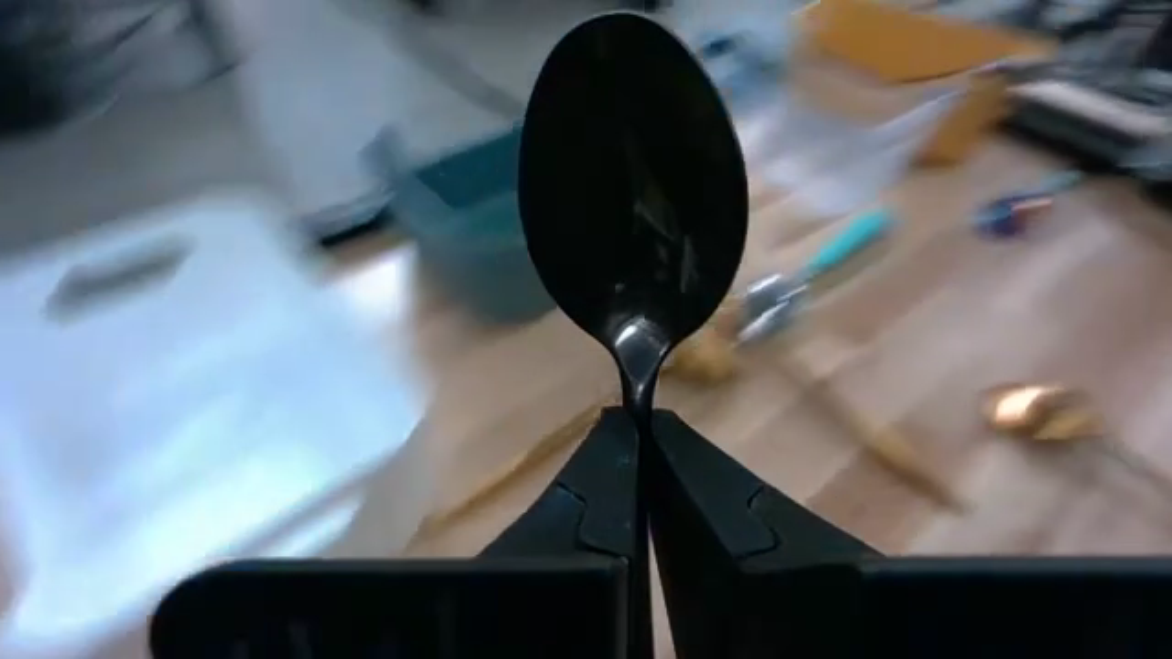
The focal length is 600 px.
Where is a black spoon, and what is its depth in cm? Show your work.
Pixel: (632, 183)
Opposite edges: (540, 278), (741, 154)
Apparent size = √((741 − 540)² + (278 − 154)²) = 236 px
Physical size ≈ 4.3 cm
Depth = focal length × physical size / apparent size = 600 × 4.3 / 236 = 10.9 cm
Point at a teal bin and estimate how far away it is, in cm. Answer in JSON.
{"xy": [469, 249], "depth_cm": 32.7}
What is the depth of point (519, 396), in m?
0.329
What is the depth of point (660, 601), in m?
0.258
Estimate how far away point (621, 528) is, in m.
0.063
